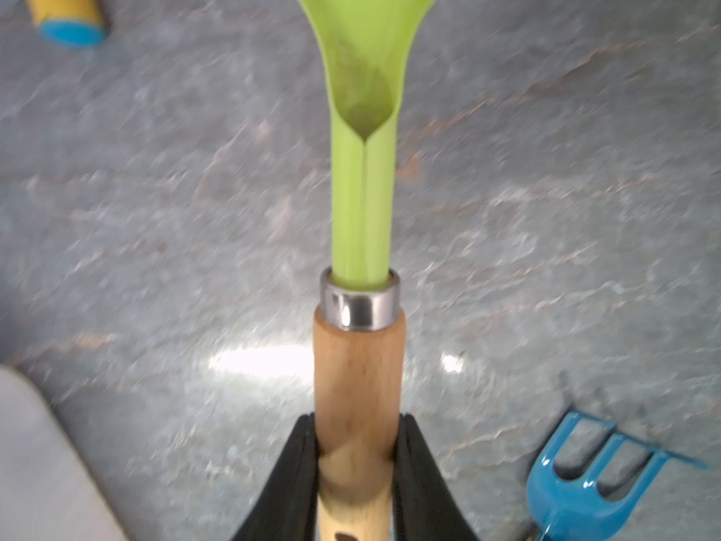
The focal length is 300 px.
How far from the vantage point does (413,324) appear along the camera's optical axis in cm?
19.1

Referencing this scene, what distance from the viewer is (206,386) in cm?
21.3

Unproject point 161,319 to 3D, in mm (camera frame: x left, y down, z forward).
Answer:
(135, 31, 201)

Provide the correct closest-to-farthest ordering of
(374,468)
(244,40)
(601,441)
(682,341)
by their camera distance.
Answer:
(374,468), (244,40), (682,341), (601,441)

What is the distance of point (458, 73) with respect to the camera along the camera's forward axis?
0.152 m

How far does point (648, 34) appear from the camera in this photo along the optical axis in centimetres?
14.3

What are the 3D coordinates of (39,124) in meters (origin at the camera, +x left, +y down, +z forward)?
(0.189, -0.080, 0.170)

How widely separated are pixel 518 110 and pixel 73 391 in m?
0.343

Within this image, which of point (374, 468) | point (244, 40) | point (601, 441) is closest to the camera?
point (374, 468)

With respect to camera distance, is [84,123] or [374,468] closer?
[374,468]

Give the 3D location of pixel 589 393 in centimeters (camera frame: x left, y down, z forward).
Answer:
(-14.3, 7.2, 19.7)

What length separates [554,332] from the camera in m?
0.187

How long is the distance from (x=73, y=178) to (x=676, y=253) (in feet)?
1.149

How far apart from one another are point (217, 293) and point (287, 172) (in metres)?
0.086

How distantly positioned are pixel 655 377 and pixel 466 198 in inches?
6.18

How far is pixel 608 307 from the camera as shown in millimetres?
180

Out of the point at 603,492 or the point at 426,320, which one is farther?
the point at 603,492

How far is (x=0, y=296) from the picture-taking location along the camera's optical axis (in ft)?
0.669

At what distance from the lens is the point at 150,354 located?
0.686 ft

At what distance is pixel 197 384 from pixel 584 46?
0.292m

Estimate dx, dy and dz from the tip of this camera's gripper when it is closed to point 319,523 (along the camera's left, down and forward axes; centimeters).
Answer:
(0.9, 1.7, -1.1)

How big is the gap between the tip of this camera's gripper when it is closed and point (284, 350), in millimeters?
115

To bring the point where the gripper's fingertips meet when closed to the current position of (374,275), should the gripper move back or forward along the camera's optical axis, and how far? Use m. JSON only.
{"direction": "back", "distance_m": 0.037}

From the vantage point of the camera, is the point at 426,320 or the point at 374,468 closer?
the point at 374,468

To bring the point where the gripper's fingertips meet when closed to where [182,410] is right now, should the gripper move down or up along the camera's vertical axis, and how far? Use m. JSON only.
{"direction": "down", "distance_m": 0.047}

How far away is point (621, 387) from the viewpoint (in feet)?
0.637

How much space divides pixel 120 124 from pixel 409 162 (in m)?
0.166
